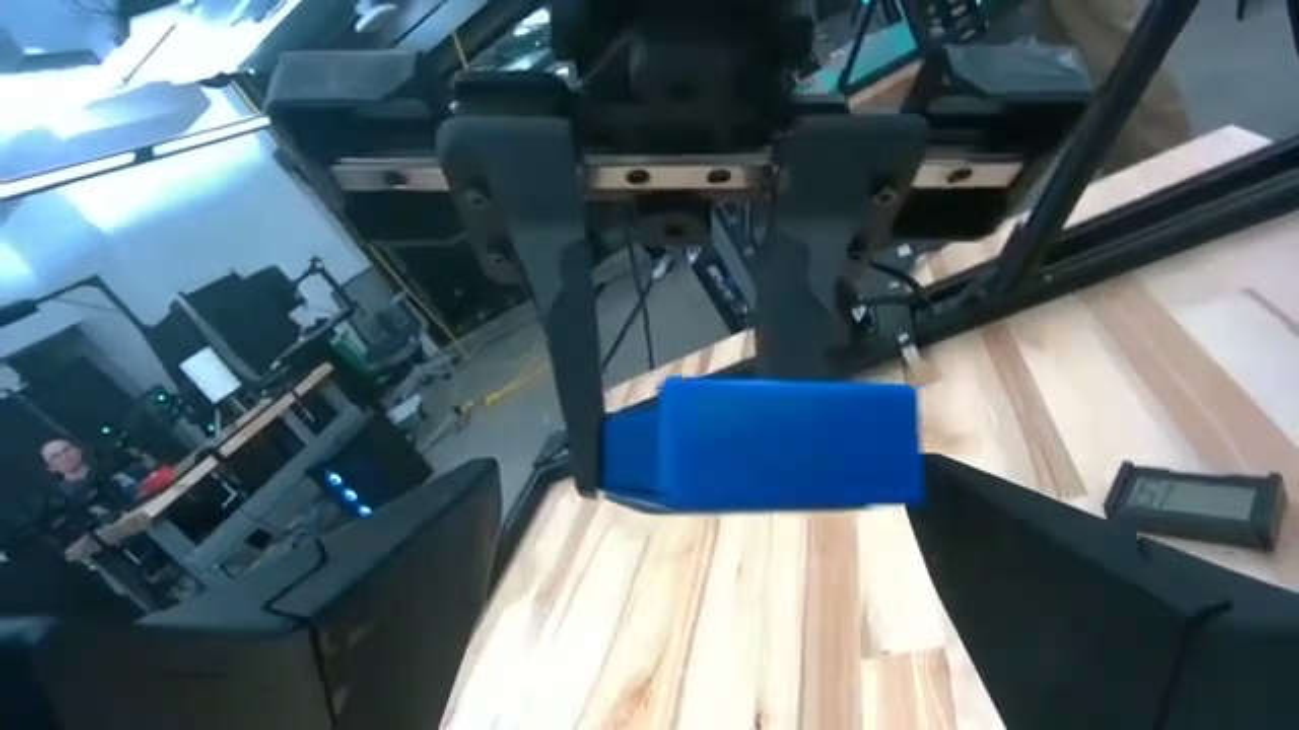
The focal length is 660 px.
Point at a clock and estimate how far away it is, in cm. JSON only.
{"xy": [1194, 503], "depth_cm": 31.1}
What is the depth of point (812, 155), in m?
0.143
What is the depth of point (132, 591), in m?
3.136
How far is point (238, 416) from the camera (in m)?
3.553
